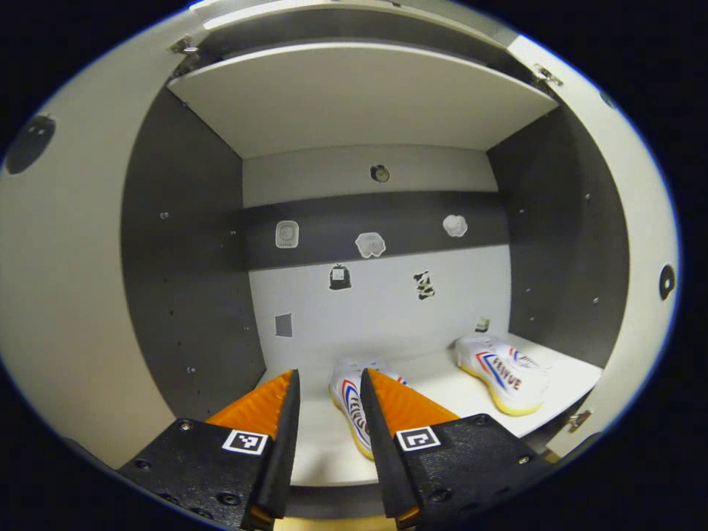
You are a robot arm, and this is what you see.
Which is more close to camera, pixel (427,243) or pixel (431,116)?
Pixel (431,116).
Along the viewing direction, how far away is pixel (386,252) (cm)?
Approx. 37.3 cm.
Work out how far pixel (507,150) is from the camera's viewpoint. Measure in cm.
Approx. 32.0 cm.
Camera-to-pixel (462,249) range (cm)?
Approx. 38.6 cm.
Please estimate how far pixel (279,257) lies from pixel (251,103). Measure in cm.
Approx. 26.4 cm.
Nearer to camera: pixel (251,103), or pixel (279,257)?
Pixel (251,103).
